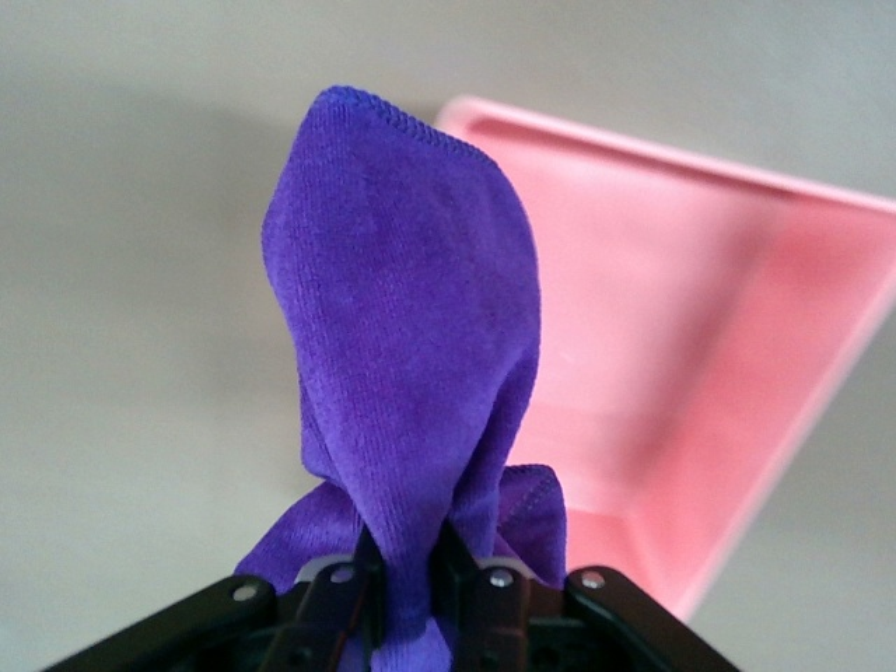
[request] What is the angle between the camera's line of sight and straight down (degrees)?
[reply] 27
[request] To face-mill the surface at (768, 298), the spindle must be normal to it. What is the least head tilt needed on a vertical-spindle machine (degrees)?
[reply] 88
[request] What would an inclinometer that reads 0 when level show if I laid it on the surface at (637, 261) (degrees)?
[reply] 1
